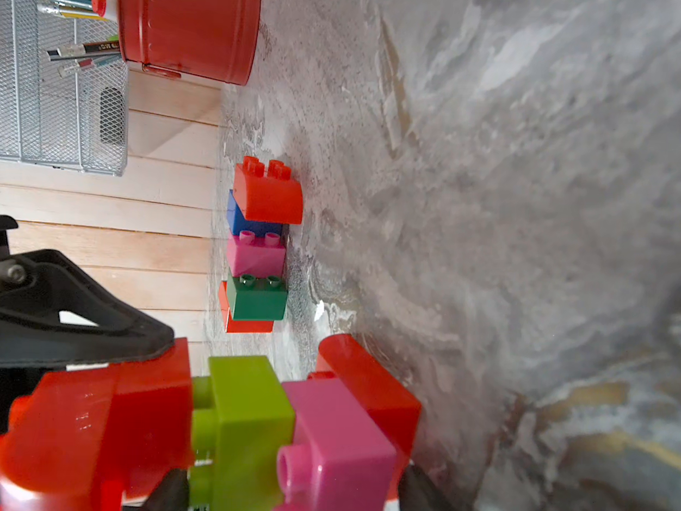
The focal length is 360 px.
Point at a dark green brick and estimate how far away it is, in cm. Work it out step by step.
Position in the image: (258, 297)
Edges: (257, 278), (257, 320)
Apparent span = 320 - 278 = 42 px
True span ≈ 2.4 cm
Distance = focal length × true span / apparent span = 360 × 2.4 / 42 = 20.6 cm
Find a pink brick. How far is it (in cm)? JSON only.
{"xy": [338, 460], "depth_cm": 7.8}
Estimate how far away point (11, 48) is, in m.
0.449
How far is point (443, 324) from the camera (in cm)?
9.8
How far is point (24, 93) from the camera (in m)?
0.458
